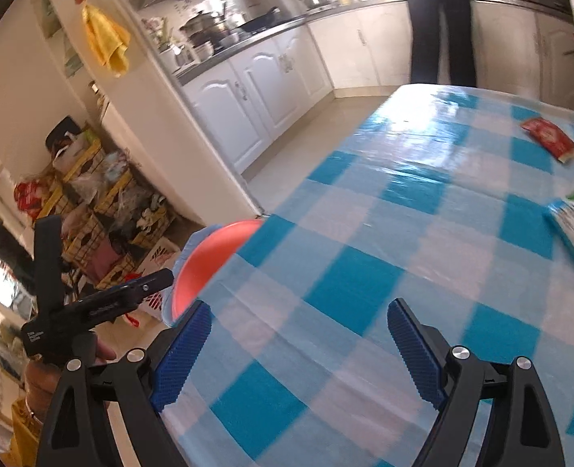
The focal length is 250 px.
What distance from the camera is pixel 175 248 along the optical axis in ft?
3.88

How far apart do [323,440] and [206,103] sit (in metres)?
1.38

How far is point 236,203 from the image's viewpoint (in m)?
1.15

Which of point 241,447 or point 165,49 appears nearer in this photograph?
point 241,447

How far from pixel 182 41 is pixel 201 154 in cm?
68.7

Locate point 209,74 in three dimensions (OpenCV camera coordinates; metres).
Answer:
(-0.425, -0.843, 1.082)

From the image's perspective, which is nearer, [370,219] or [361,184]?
[370,219]

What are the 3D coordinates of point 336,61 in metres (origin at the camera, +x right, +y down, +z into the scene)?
(0.361, -1.332, 1.568)

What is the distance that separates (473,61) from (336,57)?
3.367 ft

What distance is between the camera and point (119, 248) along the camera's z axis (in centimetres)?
113.8

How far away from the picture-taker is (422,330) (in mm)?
79

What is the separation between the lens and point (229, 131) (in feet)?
4.25

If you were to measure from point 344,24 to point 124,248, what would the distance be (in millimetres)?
2004

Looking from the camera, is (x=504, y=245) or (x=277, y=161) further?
(x=277, y=161)

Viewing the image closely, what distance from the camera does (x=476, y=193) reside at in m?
0.17

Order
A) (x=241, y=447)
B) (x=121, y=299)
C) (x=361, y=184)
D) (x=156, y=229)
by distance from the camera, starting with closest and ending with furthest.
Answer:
1. (x=241, y=447)
2. (x=121, y=299)
3. (x=361, y=184)
4. (x=156, y=229)

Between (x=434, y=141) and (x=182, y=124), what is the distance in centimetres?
89.5

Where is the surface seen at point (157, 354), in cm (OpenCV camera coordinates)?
(-4.6, 4.2, 7.1)

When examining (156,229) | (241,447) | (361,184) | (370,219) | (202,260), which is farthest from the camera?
(156,229)

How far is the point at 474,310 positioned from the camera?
11.9 cm

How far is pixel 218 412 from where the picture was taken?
14.3 cm

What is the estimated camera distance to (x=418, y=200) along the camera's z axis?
193 millimetres

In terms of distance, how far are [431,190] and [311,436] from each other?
0.21 metres
